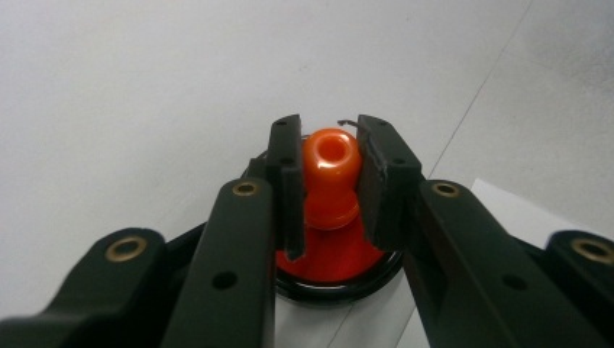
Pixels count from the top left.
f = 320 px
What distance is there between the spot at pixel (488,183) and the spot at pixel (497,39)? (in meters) 0.108 meters
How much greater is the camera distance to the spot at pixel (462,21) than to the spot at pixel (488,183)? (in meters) 0.064 meters
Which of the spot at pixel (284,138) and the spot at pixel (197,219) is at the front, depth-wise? The spot at pixel (284,138)
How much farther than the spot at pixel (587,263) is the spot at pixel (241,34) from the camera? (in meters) 0.135 meters
